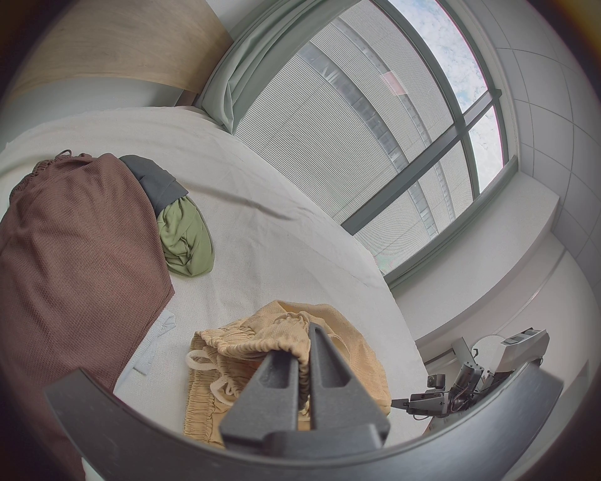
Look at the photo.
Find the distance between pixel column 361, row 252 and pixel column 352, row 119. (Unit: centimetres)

104.6 cm

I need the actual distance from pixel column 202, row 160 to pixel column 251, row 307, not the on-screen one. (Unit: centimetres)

46.4 cm

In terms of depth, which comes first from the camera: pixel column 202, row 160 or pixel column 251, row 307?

pixel column 251, row 307

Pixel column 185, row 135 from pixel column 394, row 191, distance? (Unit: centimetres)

151.5 cm

